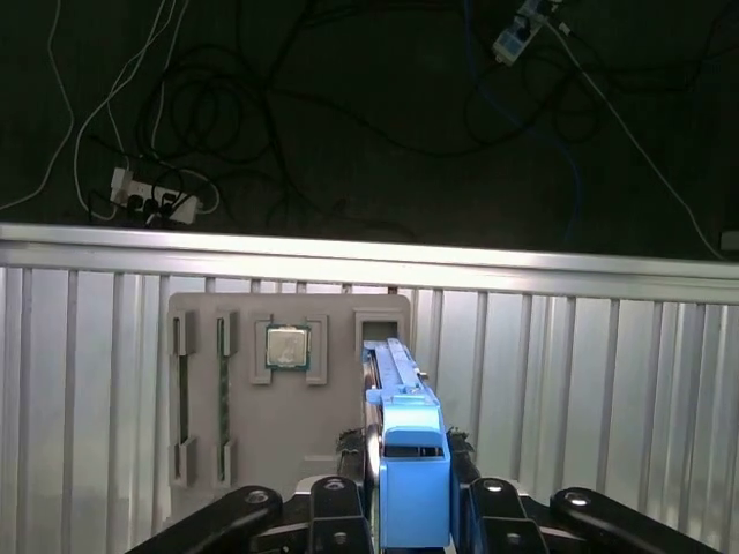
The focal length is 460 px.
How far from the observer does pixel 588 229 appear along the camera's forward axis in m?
1.237

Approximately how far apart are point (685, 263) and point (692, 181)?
1062 mm

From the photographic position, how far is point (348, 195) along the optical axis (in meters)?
1.209

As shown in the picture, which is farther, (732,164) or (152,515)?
(732,164)

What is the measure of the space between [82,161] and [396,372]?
1318 millimetres

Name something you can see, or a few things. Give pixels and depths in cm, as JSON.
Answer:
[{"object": "disk", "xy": [393, 364], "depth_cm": 19.4}, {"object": "tray", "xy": [290, 428], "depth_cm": 39.2}]

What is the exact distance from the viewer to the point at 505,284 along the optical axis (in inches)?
15.78

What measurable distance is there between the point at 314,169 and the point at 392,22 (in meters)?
0.431

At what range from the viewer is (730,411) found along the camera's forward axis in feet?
1.347

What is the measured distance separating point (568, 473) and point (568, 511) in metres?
0.355

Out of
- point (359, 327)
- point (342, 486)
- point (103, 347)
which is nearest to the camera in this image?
point (342, 486)

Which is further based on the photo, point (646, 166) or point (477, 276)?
point (646, 166)

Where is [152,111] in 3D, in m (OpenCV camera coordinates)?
(-0.568, -0.450, 1.189)

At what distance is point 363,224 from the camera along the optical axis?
1215 mm

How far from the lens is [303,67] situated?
3.889 ft

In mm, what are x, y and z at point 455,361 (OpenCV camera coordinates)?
(76, 70, 403)

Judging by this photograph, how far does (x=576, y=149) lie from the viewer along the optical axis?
48.11 inches

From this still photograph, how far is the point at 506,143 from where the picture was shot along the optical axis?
1216 millimetres
